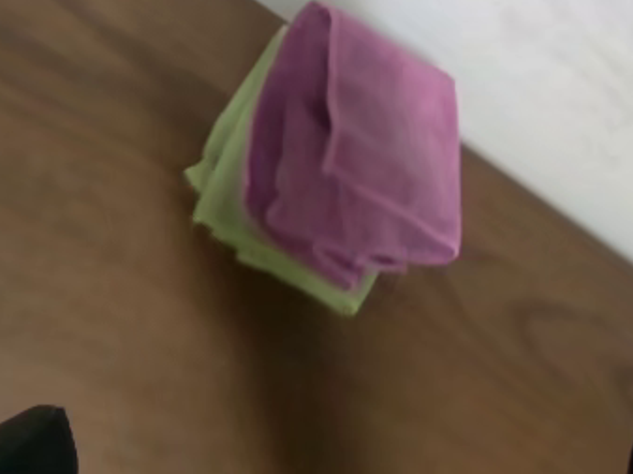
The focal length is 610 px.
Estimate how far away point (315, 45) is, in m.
0.35
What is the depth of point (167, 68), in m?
0.39
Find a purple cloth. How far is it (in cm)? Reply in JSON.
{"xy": [353, 154], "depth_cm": 32.4}
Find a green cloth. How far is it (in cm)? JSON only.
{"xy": [216, 175], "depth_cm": 35.2}
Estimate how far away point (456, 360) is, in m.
0.42
